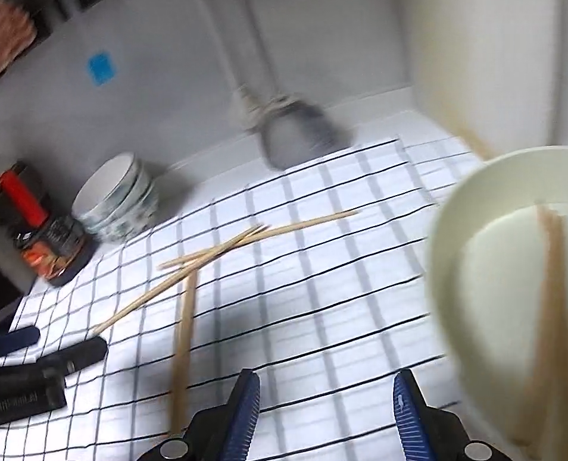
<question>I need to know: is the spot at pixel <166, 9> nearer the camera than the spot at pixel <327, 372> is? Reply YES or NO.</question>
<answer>NO</answer>
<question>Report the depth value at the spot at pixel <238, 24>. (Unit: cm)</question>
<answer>Around 43.6 centimetres</answer>
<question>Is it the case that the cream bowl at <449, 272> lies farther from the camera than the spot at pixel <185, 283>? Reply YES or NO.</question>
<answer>NO</answer>
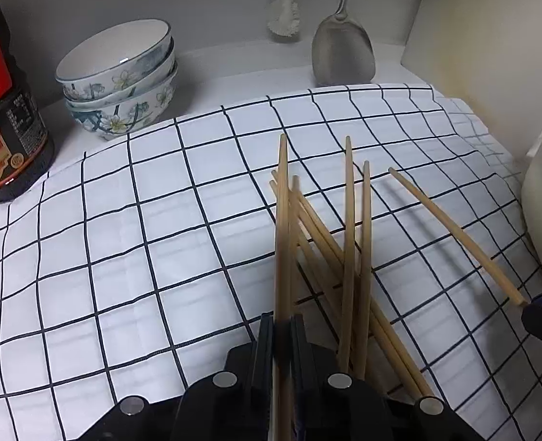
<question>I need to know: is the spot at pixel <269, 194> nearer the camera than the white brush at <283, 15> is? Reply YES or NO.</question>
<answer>YES</answer>
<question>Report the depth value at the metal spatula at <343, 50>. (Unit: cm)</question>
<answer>Around 30.8 centimetres</answer>
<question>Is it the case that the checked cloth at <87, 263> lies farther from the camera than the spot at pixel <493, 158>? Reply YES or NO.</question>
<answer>NO</answer>
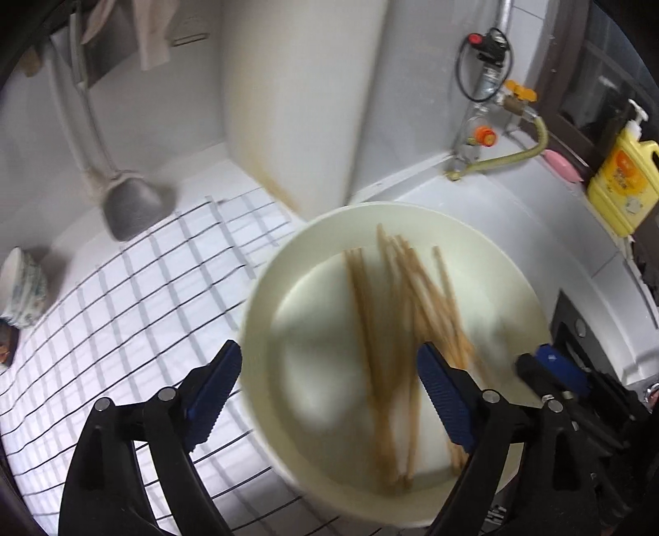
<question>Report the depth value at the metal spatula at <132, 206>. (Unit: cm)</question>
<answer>Around 25.9 centimetres</answer>
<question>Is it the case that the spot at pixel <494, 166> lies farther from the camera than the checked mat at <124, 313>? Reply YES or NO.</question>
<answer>YES</answer>
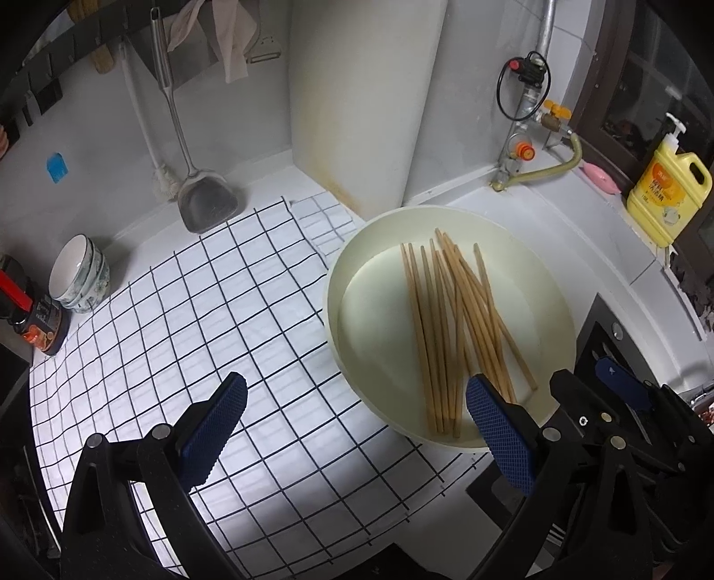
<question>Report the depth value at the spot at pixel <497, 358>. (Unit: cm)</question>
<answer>Around 28.2 centimetres</answer>
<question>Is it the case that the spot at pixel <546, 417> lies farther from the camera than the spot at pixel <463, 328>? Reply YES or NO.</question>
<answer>NO</answer>
